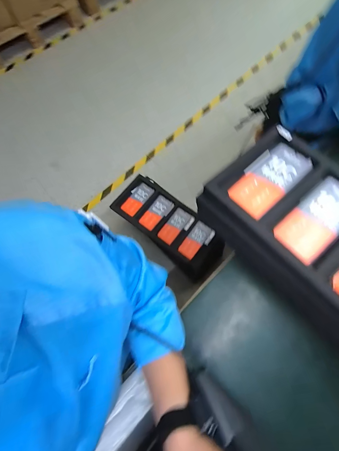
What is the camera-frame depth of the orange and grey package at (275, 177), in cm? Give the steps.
Opposite edges: (240, 206), (297, 151)
Physical span parallel to the image plane ≈ 15.7 cm
Apparent span = √((297 − 240)² + (206 − 151)²) = 79 px
Focal length ≈ 220 px
Distance = focal length × physical span ÷ apparent span = 220 × 15.7 ÷ 79 = 43.7 cm
